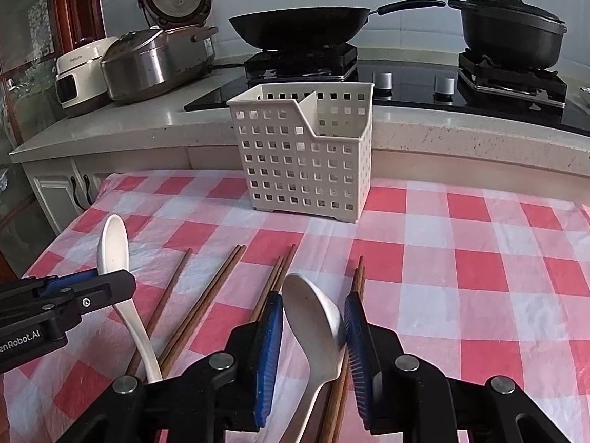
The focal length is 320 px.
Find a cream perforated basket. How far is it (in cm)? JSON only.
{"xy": [305, 153], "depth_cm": 33.2}
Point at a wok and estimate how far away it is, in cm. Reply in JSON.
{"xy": [299, 22], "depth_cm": 48.9}
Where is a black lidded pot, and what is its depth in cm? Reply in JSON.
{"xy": [510, 30], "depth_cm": 40.8}
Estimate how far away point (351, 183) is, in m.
0.337
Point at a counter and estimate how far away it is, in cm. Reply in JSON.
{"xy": [464, 137], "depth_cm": 35.9}
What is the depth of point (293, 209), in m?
0.389
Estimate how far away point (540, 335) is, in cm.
21.7
